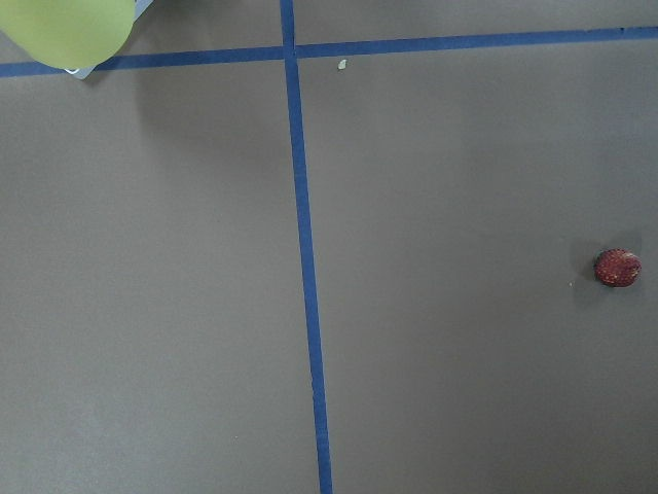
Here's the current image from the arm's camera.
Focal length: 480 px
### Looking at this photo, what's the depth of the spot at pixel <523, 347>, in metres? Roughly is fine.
0.39 m.

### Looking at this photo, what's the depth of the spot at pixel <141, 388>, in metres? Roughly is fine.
0.37 m.

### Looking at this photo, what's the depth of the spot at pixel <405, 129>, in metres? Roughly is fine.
0.37 m.

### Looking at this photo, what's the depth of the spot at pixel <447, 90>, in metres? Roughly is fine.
0.37 m.

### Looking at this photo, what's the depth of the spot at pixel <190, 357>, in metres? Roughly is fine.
0.37 m.

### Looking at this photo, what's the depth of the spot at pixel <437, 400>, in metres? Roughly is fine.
0.39 m.

